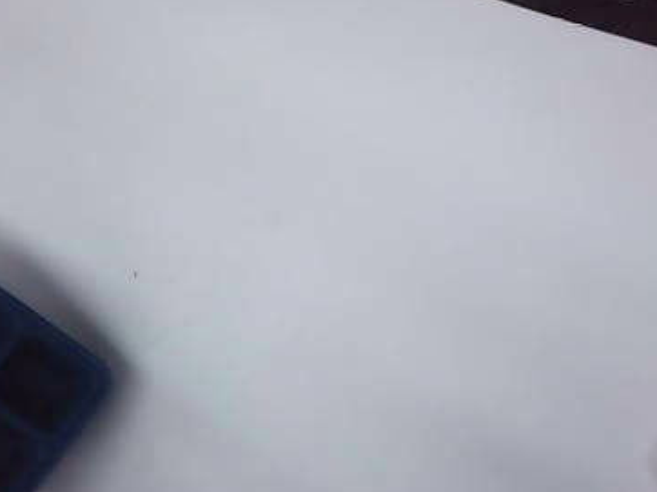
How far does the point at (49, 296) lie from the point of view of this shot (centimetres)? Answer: 33.9
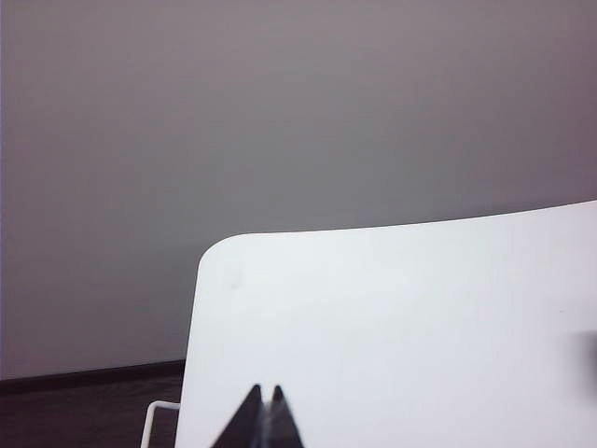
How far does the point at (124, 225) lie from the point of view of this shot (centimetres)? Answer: 83.8
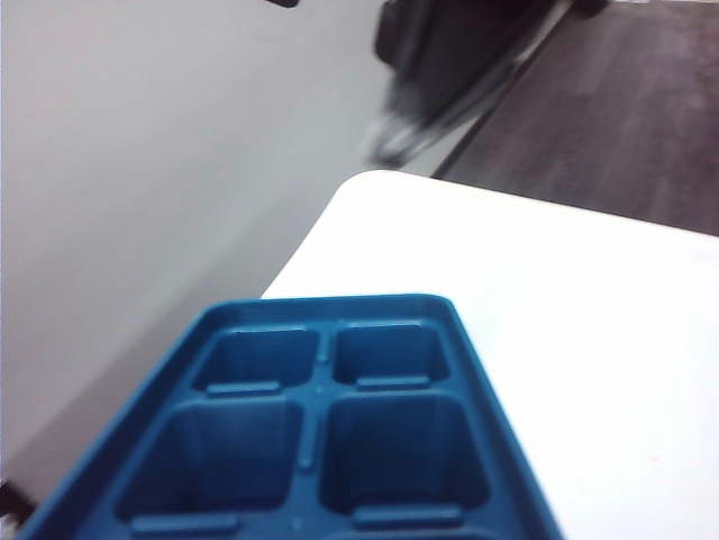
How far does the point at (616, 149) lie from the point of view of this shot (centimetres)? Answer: 165.6
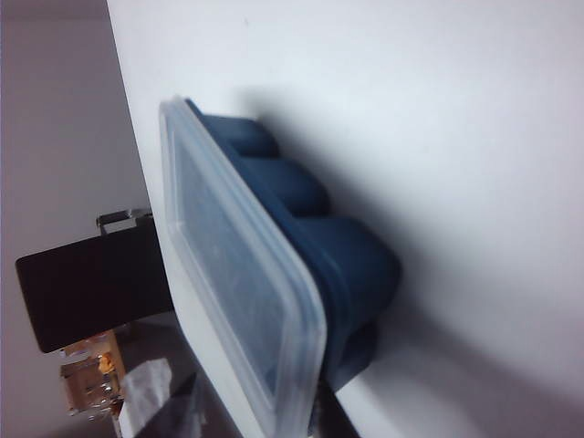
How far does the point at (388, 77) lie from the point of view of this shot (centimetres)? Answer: 10.6
